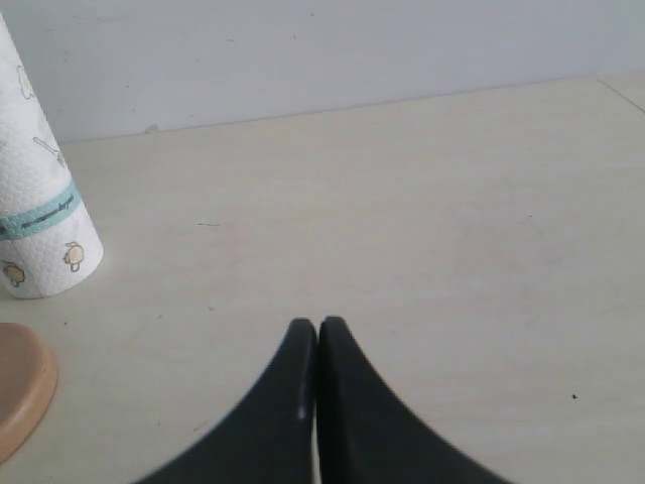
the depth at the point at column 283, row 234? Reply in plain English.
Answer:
The distance between the lens and the point at column 283, row 234 is 0.449 m.
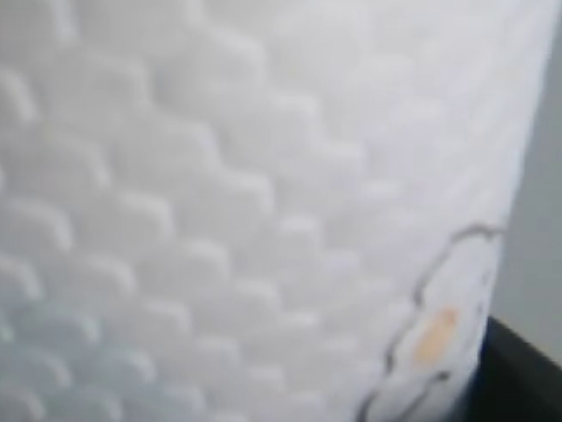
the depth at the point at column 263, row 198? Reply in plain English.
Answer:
The distance between the lens and the point at column 263, row 198 is 0.061 m.
